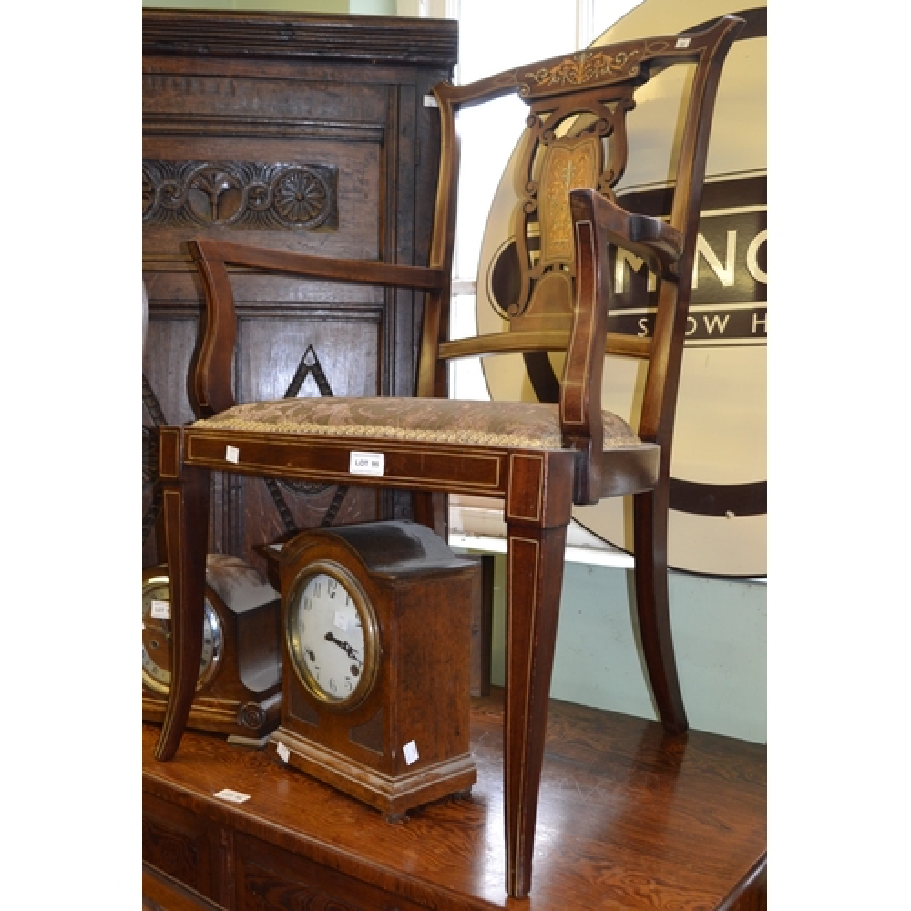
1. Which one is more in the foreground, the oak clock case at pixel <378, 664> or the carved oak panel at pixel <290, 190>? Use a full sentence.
Between the oak clock case at pixel <378, 664> and the carved oak panel at pixel <290, 190>, the one closer to the camera is the oak clock case.
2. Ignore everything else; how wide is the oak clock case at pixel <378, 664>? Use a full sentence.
The breadth of the oak clock case at pixel <378, 664> is about 19cm.
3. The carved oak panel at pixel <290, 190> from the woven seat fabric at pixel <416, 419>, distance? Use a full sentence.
Measured in 3D, the distance from the carved oak panel at pixel <290, 190> to the woven seat fabric at pixel <416, 419> is 69cm.
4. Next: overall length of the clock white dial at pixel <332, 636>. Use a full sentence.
The actual length of the clock white dial at pixel <332, 636> is close to 15cm.
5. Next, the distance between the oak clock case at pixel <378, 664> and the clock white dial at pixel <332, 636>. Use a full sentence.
The real-world distance between the oak clock case at pixel <378, 664> and the clock white dial at pixel <332, 636> is approximately 8cm.
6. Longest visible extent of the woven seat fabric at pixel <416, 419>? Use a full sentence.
In the real world, the longest dimension of the woven seat fabric at pixel <416, 419> is about 43cm.
